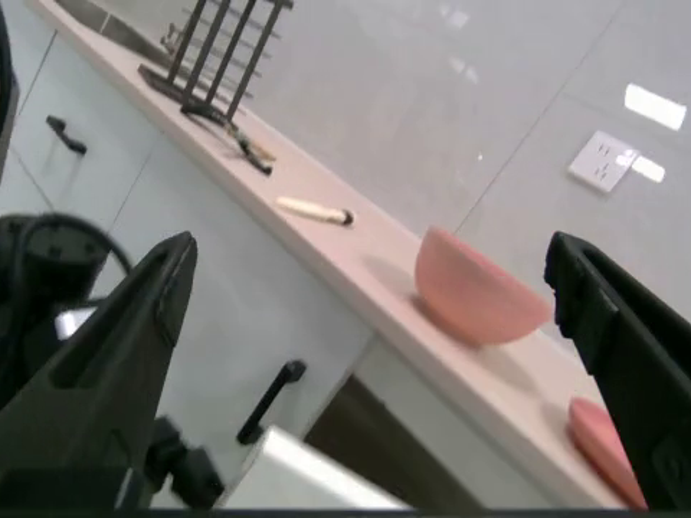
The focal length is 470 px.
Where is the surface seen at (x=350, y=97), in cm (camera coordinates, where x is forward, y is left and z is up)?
(120.6, -1.0, 41.7)

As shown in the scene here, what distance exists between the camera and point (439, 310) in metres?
0.43

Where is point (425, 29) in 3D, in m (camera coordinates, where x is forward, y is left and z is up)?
(1.103, -0.187, 0.543)

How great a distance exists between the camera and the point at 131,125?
64.8 cm

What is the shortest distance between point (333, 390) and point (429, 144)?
77.4 cm

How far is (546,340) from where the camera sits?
786mm

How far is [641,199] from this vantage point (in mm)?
823

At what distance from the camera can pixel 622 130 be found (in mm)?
851

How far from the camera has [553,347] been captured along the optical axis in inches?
30.48

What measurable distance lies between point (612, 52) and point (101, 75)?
903 mm

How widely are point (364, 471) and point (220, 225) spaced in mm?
292

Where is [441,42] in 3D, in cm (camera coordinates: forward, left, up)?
(107.5, -21.9, 49.9)

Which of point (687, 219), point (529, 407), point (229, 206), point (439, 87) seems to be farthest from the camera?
point (439, 87)

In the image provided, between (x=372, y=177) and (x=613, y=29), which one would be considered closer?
(x=613, y=29)

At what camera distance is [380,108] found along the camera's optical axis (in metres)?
1.15

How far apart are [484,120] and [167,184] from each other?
696mm

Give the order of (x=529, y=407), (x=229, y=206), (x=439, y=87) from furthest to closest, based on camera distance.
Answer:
1. (x=439, y=87)
2. (x=229, y=206)
3. (x=529, y=407)

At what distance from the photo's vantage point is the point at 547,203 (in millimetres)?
909

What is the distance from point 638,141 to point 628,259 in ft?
0.70

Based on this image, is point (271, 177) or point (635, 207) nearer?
point (271, 177)

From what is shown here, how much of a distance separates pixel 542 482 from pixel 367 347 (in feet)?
0.54

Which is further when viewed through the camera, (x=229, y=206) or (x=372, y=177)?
(x=372, y=177)

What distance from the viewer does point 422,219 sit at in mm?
1049
